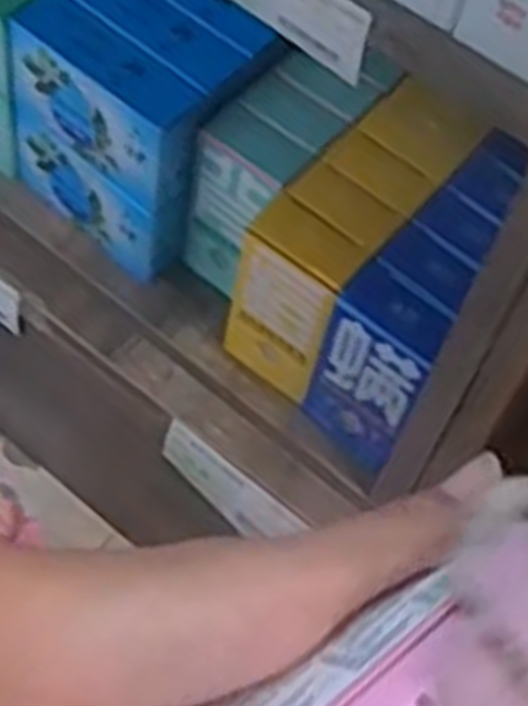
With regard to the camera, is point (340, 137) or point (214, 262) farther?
point (214, 262)

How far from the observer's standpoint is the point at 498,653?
0.839 feet

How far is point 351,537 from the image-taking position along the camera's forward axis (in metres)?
0.290

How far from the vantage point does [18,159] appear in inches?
26.76

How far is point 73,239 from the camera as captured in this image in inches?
26.90

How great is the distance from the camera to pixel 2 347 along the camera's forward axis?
882mm

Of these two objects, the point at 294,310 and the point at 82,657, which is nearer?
the point at 82,657

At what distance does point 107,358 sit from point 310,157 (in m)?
0.168

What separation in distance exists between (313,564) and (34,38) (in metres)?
0.386

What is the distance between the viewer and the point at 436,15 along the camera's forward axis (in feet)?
1.206

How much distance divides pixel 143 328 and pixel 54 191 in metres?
0.096

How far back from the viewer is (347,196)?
57.8cm

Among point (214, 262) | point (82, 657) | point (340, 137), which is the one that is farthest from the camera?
point (214, 262)

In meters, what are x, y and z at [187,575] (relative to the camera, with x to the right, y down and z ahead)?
(-0.017, 0.048, 0.275)

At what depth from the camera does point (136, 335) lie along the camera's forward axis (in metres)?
0.670

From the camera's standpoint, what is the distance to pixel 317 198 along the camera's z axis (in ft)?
1.890

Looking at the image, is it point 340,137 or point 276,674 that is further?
point 340,137

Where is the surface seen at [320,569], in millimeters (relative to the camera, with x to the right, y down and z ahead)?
(12, 48, 283)

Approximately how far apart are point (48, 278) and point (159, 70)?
157mm

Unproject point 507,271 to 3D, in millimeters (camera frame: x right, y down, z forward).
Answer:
(86, -29, 441)

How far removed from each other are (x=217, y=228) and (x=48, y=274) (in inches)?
4.27

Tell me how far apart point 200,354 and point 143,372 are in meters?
0.033

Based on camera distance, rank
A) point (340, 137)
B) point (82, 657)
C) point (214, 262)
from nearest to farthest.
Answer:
1. point (82, 657)
2. point (340, 137)
3. point (214, 262)
